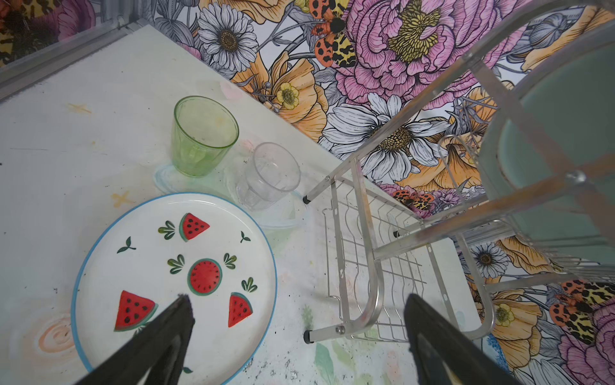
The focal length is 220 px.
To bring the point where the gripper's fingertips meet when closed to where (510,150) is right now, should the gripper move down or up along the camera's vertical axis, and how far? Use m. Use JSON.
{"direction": "up", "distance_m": 0.086}

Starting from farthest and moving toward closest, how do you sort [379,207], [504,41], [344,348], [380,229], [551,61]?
[379,207], [380,229], [504,41], [344,348], [551,61]

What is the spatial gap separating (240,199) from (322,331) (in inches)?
8.67

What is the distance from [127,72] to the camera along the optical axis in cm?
35.7

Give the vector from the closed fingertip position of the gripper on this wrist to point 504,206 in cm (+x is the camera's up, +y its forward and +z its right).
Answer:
(3.5, 8.0, 16.6)

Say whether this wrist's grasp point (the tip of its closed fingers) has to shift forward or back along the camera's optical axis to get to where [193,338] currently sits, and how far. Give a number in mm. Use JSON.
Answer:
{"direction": "forward", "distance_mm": 137}

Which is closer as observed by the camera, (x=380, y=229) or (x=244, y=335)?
(x=244, y=335)

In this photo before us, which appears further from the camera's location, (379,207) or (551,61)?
(379,207)

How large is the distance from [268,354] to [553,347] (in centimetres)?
79.7

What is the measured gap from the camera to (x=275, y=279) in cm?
30.3

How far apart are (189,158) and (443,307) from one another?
27.35 inches

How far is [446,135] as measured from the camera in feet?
1.828

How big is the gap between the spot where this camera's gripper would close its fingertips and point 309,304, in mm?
290

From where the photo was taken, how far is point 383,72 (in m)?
0.472

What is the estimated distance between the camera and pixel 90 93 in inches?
12.08

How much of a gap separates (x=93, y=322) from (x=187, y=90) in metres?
0.359

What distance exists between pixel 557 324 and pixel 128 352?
38.04 inches

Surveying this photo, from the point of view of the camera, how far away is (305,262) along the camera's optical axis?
38.6cm

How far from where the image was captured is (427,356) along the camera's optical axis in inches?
3.28

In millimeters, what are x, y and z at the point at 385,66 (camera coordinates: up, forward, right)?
(238, 462, 184)

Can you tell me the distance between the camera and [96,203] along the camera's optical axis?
0.834 ft

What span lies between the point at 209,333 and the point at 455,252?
881 millimetres

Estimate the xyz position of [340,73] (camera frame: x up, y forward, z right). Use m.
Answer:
(0.234, 0.485, 0.091)

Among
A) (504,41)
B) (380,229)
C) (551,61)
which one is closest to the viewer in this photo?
(551,61)

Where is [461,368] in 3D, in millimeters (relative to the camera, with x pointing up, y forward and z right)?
(-52, 65, 49)

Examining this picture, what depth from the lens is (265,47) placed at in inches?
18.45

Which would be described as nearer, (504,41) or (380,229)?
(504,41)
